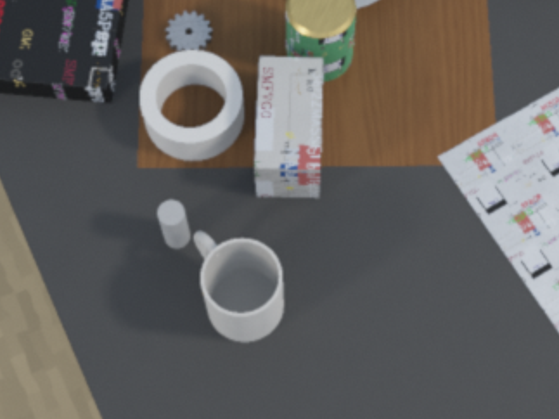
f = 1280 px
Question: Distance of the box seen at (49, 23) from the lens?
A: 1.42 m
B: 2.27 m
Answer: A

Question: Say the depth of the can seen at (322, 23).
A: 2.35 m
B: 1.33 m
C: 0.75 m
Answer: B

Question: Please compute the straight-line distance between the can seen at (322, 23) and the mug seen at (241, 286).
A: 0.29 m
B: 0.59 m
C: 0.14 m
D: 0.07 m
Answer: A

